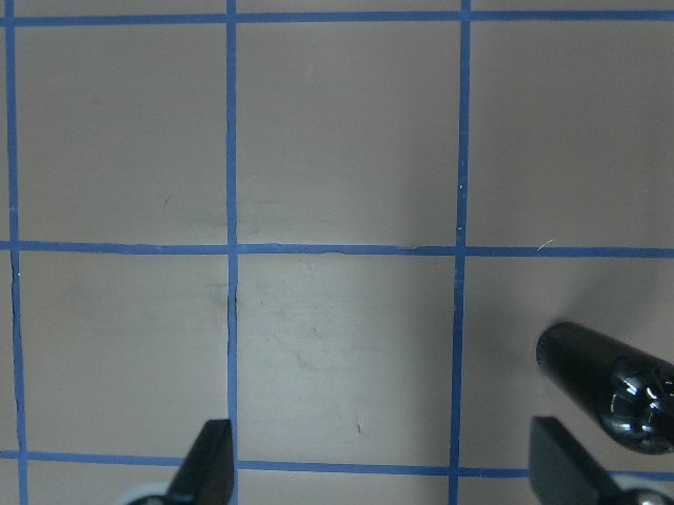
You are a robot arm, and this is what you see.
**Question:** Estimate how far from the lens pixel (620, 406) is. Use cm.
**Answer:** 35.5 centimetres.

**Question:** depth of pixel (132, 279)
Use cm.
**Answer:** 53.0 centimetres.

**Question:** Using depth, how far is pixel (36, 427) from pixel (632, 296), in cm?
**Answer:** 66.6 centimetres.

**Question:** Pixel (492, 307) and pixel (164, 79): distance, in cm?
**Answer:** 42.1 centimetres.

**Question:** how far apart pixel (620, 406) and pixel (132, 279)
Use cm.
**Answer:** 47.3 centimetres.

